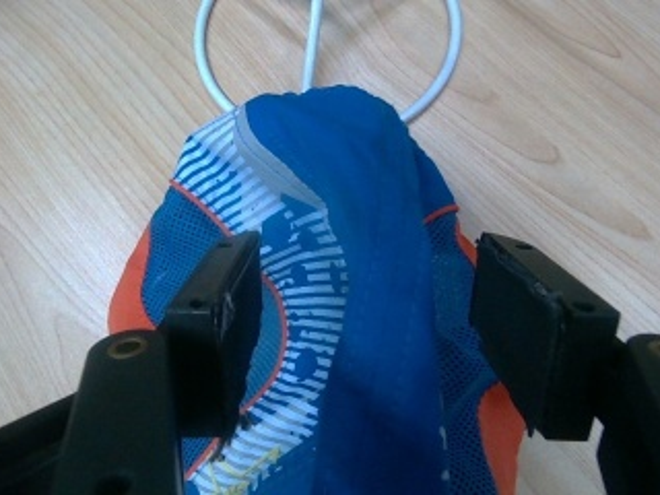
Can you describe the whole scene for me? Two black gripper fingers come in from the lower left and right, on either side of a piece of fabric with mesh panels, stripes and bright trim. It rests on a pale surface with a wood-grain pattern. Some light-coloured, curved tubing or cord is visible behind it at the top.
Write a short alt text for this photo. A robot gripper reaches over a colourful fabric item lying on a light wood-look surface.
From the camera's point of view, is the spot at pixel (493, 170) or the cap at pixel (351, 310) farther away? The spot at pixel (493, 170).
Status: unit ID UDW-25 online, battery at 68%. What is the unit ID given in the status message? UDW-25
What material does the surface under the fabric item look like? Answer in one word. Wood
